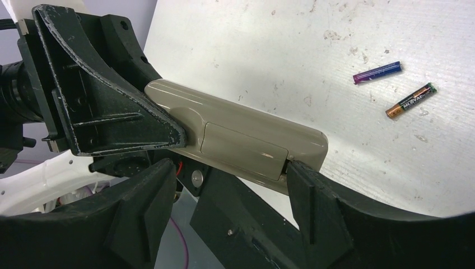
Query: Which way is the purple-blue battery near column 388, row 69, left or right of the gripper jaws?
Result: right
Query: How far must I translate sideways so my jaws align with the beige battery cover near column 245, row 141? (in mm)
Result: 9 millimeters right
Query: By how much should the gripper move forward to bring its tips level with the beige battery cover near column 245, row 141? (in mm)
Result: 12 millimeters
Query: From the tips of the fingers, how far forward along the approach axis is the purple-blue battery near column 388, row 69? (in mm)
Result: 117 millimeters
